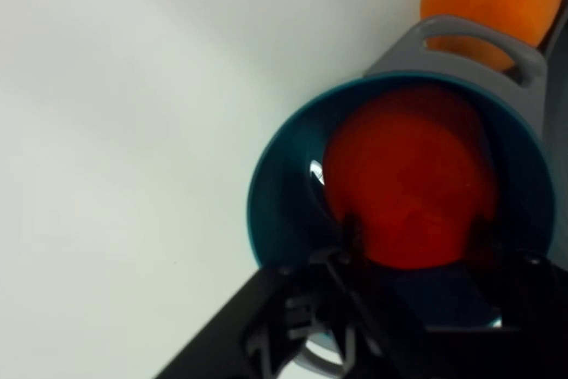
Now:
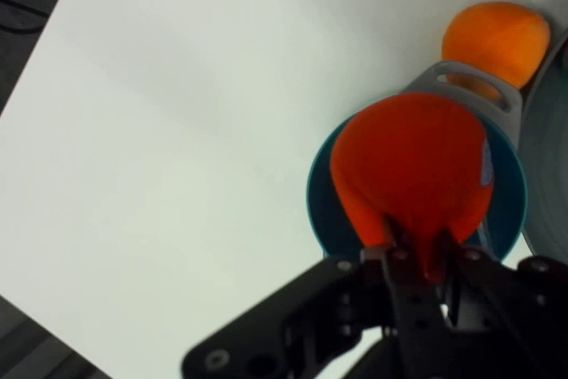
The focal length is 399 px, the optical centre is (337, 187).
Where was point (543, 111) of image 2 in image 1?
[554, 87]
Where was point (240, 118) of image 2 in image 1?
[163, 117]
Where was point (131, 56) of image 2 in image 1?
[6, 40]
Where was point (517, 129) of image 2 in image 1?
[541, 108]
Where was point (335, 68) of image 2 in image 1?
[282, 45]
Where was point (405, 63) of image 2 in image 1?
[372, 34]
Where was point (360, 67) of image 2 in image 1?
[314, 42]
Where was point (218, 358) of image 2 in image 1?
on the gripper
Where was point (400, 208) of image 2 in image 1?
moved
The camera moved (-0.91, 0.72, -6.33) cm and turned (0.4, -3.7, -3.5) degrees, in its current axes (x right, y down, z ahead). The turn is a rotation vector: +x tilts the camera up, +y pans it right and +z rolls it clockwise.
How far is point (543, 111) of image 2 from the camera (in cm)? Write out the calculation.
Match in image 1: (554, 87)
Lens distortion: small
Corrected for the turn = (554, 87) rotated by (-0.4, 3.7, 3.5) degrees = (594, 101)
Shift in x = 594 - 543 = 51 px
Pixels from centre = 594 - 337 = 257 px
Depth = (focal length * move right - pixels from centre * move ahead) / shift = (399 * (-0.91) - 257 * (-6.33)) / 51 = (-363.09 - (-1626.81)) / 51 = 1263.72 / 51 = 24.8 cm
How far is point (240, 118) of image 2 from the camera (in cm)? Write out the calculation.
Match in image 1: (163, 117)
Lens distortion: small
Corrected for the turn = (163, 117) rotated by (-0.4, 3.7, 3.5) degrees = (197, 112)
Shift in x = 197 - 240 = -43 px
Pixels from centre = 197 - 337 = -140 px
Depth = (focal length * move right - pixels from centre * move ahead) / shift = (399 * (-0.91) - (-140) * (-6.33)) / (-43) = (-363.09 - 886.2) / (-43) = -1249.29 / (-43) = 29.1 cm
